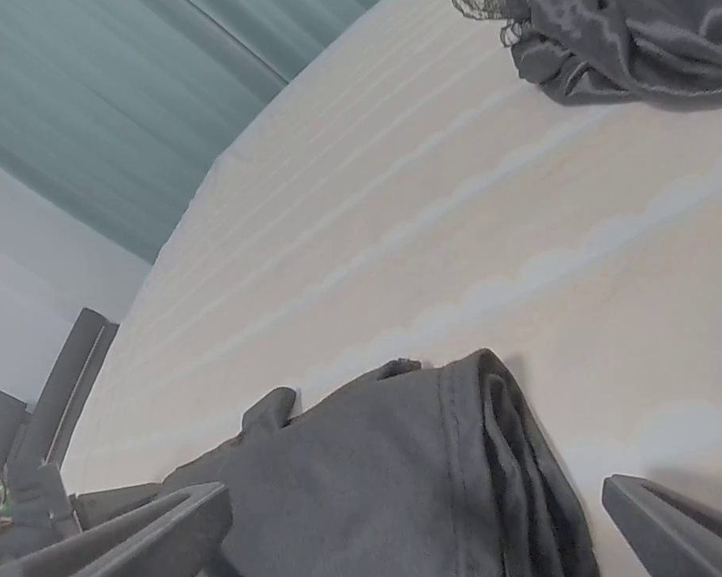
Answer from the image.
### Looking at this photo, is point (115, 290) farther from the camera than point (285, 219)? Answer yes or no.
yes

### I need to know: is point (716, 507) over 20 cm from the camera? Answer yes or no.
no

### Estimate how far point (285, 219) lies from point (716, 507) in the physical scene. Tell me briefly.
That's roughly 42.5 cm.

### How far off is point (457, 255) from whoever took this picture? Tell me briefly.
About 19.9 cm from the camera.

### How long would a straight line from point (84, 292) to point (349, 335) be? Tell me briefly.
They're about 254.6 cm apart.

